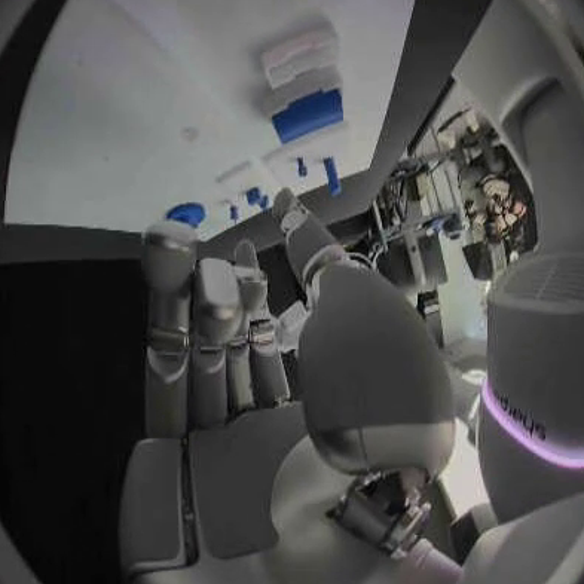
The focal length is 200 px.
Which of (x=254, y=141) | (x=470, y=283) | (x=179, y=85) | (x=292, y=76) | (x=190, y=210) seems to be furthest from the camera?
(x=470, y=283)

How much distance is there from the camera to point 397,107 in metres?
0.188

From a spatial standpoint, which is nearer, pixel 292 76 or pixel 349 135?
pixel 292 76

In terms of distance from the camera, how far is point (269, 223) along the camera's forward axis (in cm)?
52.1

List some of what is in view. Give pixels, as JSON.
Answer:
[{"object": "board", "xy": [164, 82]}]

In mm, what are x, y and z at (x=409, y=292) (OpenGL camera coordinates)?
(844, -1, -1297)

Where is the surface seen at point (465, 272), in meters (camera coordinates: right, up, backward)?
(3.058, 0.262, -2.736)

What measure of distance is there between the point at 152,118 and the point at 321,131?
0.565 ft

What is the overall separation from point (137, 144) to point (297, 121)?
14.0 cm

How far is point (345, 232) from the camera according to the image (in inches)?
58.71

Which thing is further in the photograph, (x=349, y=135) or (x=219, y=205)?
(x=219, y=205)

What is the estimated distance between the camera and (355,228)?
58.90 inches

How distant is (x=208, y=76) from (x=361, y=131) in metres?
0.201

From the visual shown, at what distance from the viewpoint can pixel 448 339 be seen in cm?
303.9

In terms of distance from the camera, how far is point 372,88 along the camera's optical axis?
0.506 feet

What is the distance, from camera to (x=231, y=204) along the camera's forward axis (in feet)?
1.029

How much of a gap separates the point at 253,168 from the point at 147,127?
142 mm

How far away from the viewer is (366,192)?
0.495 m
